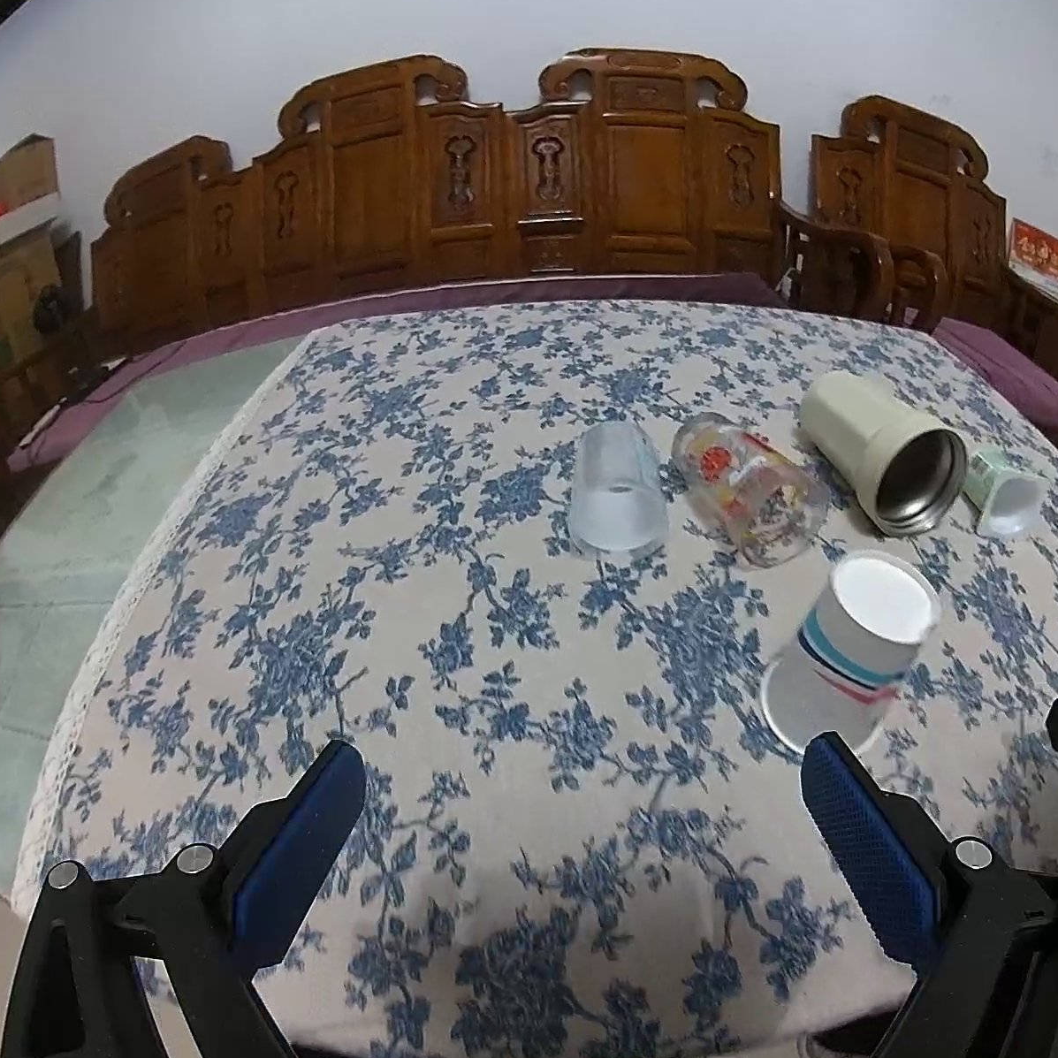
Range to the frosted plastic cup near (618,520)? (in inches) 12.6 in.
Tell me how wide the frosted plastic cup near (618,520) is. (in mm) 53 mm.
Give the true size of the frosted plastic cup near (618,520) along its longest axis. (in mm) 92 mm.
